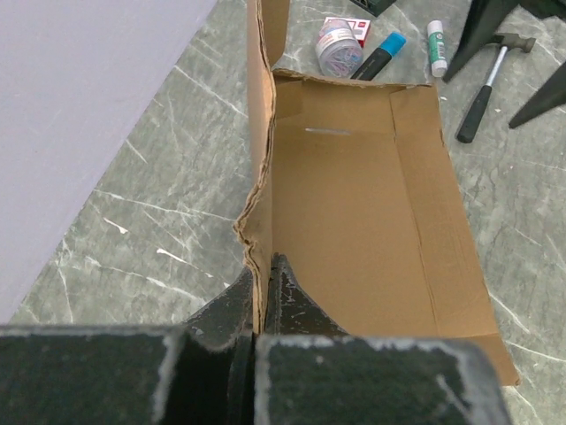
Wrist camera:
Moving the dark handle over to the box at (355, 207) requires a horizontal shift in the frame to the left.
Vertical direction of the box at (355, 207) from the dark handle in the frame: down
